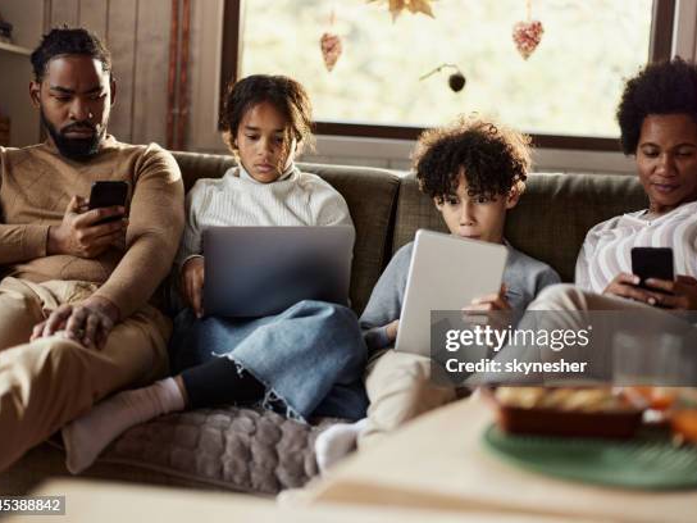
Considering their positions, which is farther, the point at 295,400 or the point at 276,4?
the point at 276,4

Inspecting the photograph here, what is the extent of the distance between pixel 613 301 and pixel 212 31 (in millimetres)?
1857

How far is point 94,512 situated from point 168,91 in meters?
2.56

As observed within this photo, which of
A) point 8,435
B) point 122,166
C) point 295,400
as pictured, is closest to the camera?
point 8,435

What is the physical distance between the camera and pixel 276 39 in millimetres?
3353

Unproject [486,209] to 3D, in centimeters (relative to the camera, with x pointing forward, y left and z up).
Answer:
(238, -34, 13)

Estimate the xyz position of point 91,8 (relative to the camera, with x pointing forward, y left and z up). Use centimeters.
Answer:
(330, 88, 87)

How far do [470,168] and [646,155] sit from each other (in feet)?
1.45

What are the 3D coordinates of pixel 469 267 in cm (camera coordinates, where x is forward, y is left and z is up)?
(204, -26, -1)

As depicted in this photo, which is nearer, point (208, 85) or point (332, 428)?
point (332, 428)

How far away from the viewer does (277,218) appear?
252 cm

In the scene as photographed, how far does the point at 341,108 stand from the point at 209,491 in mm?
1785

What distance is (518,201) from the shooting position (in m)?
2.55

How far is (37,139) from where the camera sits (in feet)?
10.9

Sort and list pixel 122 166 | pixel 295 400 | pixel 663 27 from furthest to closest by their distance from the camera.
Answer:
pixel 663 27 → pixel 122 166 → pixel 295 400

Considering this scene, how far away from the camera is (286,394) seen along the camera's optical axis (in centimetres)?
204

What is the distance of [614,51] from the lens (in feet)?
10.8

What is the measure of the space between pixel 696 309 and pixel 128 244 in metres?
1.32

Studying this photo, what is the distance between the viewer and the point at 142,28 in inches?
130

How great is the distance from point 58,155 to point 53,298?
17.4 inches

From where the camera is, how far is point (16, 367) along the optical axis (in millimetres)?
1787

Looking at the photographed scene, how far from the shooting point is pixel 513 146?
2.46m

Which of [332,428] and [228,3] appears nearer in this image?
[332,428]
